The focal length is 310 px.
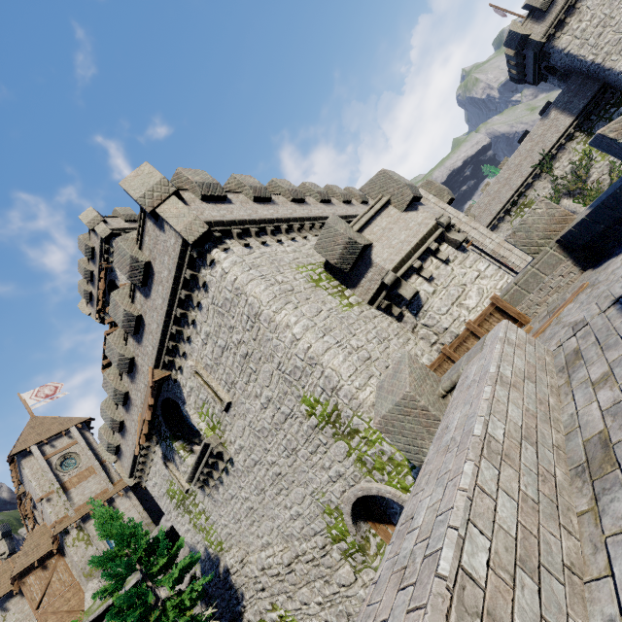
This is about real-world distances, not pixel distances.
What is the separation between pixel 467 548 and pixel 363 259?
11.2 m

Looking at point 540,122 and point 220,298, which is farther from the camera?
point 540,122

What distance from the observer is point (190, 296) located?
40.9 ft

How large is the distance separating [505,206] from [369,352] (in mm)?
33650

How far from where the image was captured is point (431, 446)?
3.98 m

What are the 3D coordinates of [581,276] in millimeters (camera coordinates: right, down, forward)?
(6932, -884, 7965)

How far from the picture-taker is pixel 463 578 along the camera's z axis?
1.93 m

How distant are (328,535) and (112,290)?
28.2 m

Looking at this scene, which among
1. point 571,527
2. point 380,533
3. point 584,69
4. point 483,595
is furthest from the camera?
point 584,69

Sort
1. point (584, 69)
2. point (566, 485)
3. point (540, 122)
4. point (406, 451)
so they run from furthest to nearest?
point (540, 122)
point (584, 69)
point (406, 451)
point (566, 485)

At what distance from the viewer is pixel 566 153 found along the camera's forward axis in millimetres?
30906

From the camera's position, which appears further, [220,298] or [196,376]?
[196,376]

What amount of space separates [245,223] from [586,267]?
1137 cm

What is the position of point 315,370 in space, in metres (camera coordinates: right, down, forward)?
(0.14, 1.90, 9.89)

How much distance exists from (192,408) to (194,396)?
0.87m

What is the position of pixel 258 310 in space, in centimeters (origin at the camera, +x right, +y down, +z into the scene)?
(-181, -2, 1063)

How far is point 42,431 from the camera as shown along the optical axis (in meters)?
33.0

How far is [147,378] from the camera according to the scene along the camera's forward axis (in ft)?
52.4

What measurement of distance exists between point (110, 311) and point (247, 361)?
835cm

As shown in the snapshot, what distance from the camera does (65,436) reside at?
3316 centimetres

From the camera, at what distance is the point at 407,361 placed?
699 cm

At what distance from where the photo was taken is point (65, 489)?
2998 cm

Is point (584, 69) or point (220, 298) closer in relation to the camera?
point (220, 298)
